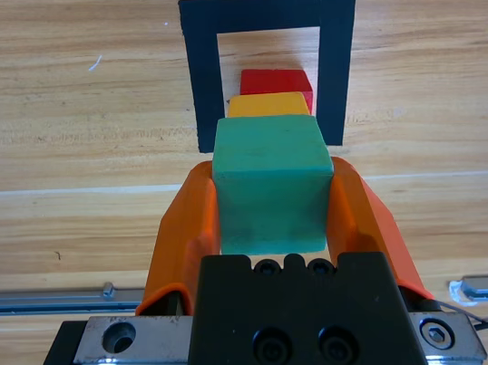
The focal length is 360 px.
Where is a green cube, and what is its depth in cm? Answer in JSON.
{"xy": [273, 181], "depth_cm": 12.2}
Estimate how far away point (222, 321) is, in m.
0.066
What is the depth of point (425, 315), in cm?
7.5
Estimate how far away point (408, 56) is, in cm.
22.2
